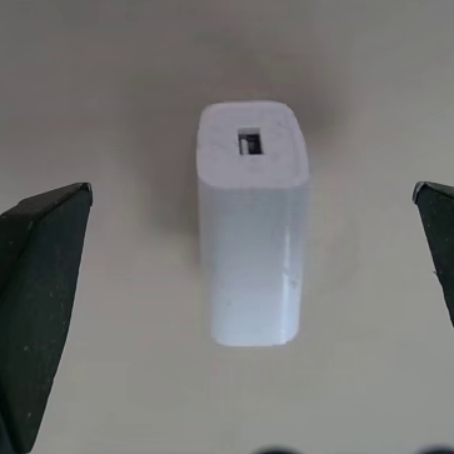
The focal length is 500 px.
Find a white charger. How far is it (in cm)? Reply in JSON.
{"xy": [252, 160], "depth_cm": 10.1}
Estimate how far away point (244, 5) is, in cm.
10.5
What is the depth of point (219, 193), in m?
0.10
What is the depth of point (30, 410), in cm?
6.9
